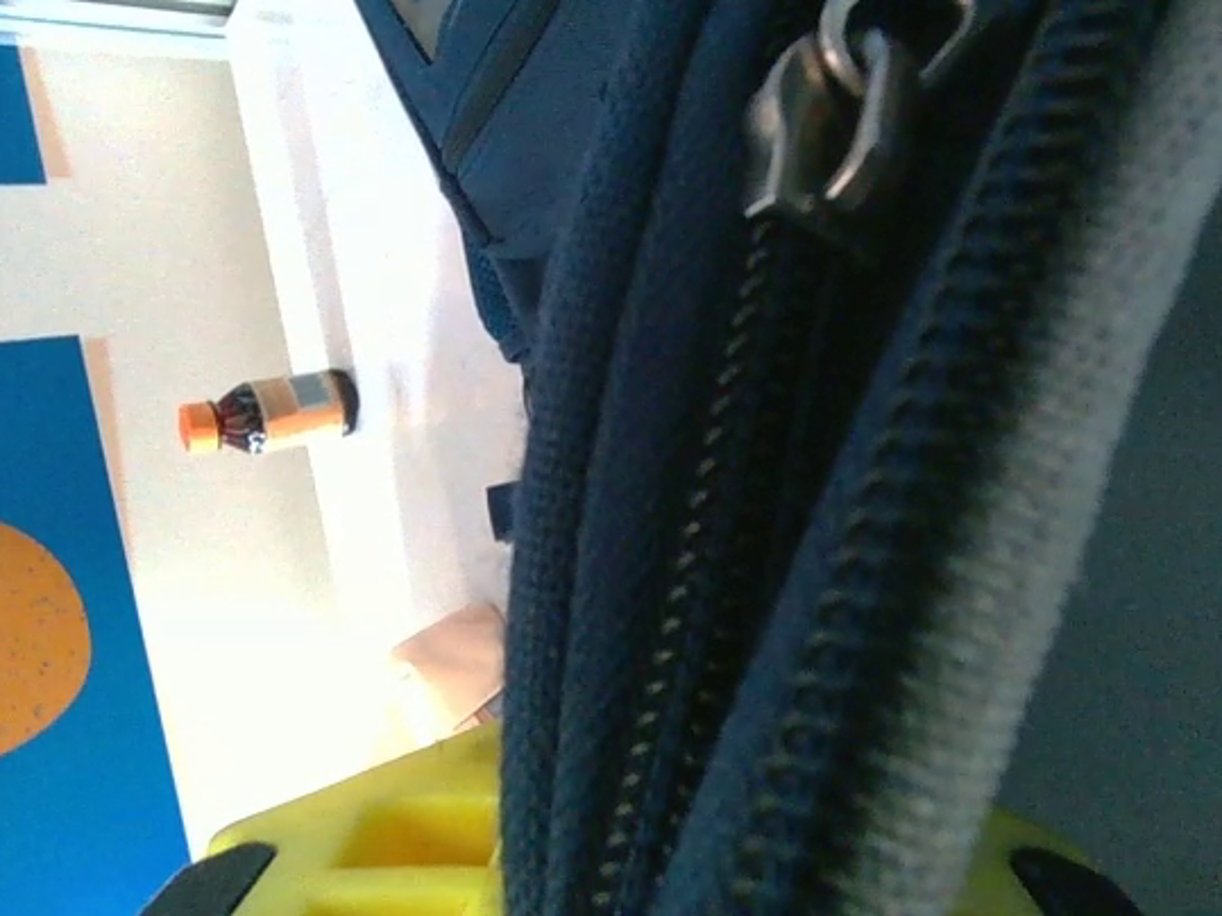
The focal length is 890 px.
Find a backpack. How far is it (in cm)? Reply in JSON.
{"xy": [917, 137], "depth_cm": 5.9}
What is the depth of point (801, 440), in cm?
6.1
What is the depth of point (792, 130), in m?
0.060
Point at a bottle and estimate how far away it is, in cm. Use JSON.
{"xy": [273, 413], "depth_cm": 53.2}
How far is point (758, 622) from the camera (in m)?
0.060
